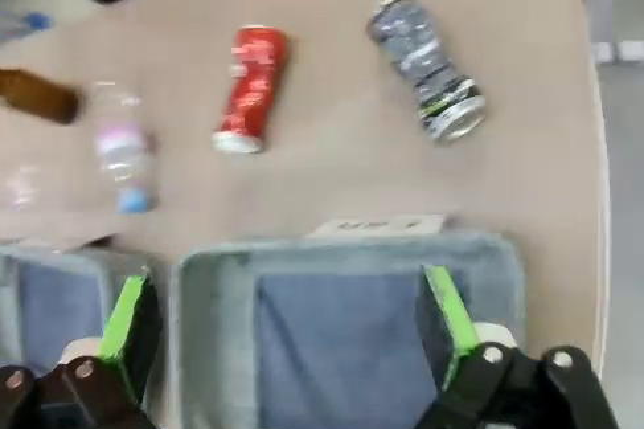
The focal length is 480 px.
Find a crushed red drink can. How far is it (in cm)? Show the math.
Location: (261, 49)
Opposite edges: (237, 153), (266, 27)
Size in pixels = √((266 - 237)² + (153 - 27)²) = 129 px
True size ≈ 13.1 cm
Distance from the camera = focal length · true size / size in pixels = 480 · 13.1 / 129 = 48.7 cm
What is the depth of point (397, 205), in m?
0.43
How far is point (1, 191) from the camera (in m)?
0.70
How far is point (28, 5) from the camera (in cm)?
217.3
